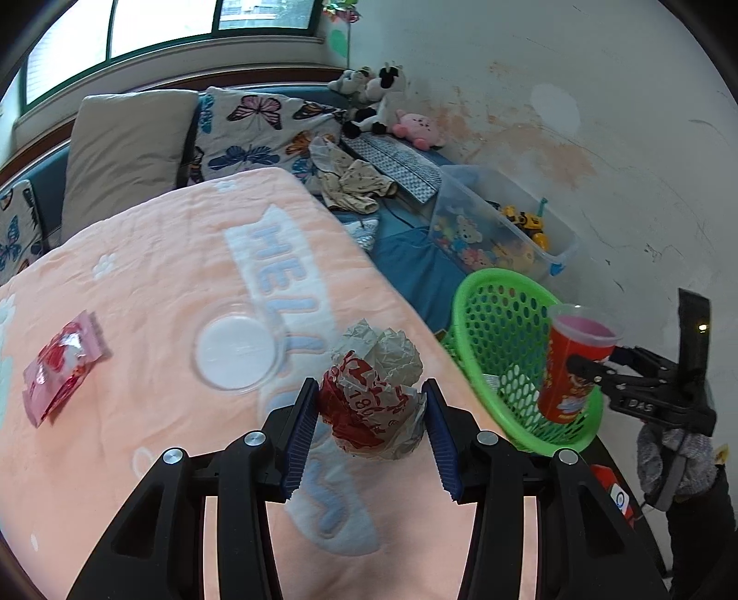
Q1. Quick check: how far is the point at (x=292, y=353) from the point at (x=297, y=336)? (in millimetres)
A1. Somewhere around 18 mm.

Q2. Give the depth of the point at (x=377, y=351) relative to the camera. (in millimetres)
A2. Roughly 109 mm.

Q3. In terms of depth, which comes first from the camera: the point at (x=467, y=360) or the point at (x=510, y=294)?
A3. The point at (x=467, y=360).

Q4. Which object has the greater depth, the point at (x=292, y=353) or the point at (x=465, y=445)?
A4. Probably the point at (x=292, y=353).

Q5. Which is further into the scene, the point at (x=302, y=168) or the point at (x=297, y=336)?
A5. My answer is the point at (x=302, y=168).

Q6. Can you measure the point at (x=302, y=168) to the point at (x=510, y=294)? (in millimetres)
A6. I get 837 mm.

